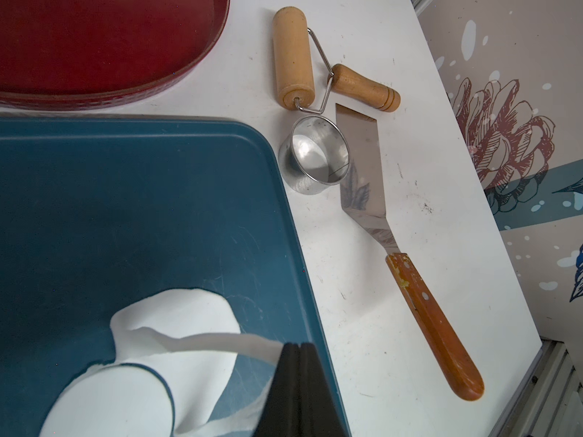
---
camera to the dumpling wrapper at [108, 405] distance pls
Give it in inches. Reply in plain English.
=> I'd say 5.9 inches.
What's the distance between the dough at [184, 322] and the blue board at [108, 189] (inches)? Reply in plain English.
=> I get 4.0 inches.
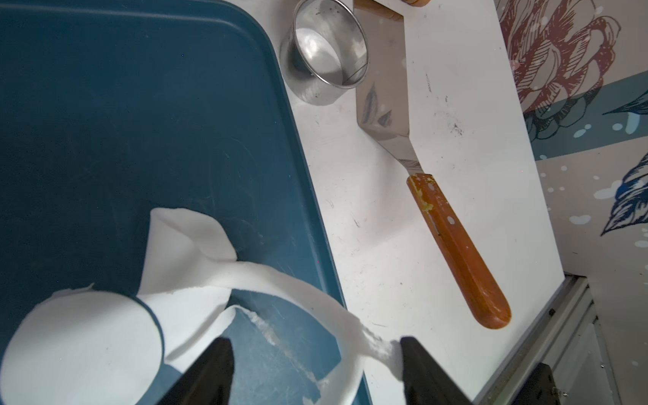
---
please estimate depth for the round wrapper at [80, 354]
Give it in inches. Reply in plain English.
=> The round wrapper at [80, 354] sits about 5.0 inches away.
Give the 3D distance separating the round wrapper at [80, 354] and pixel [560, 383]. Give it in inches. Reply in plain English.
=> I'd say 22.2 inches.
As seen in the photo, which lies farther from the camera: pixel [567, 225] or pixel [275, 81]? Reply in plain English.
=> Pixel [567, 225] is the farther one.
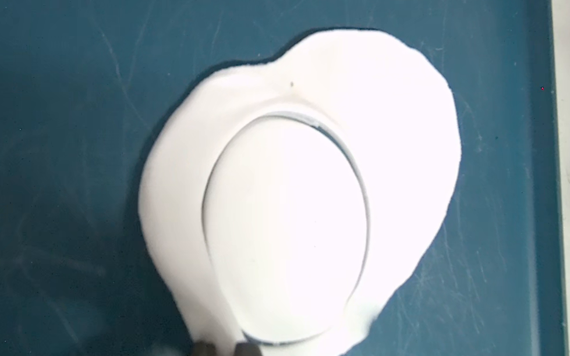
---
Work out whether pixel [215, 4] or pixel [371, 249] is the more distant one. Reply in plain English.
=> Farther: pixel [371, 249]
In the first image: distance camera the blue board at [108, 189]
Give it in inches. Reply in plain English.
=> Close to 7.0 inches.
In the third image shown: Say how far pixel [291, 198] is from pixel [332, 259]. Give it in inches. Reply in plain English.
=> Just about 1.0 inches.
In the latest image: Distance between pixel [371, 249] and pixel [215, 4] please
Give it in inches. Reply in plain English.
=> About 3.7 inches apart.
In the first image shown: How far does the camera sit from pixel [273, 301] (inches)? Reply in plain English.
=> Somewhere near 8.3 inches.
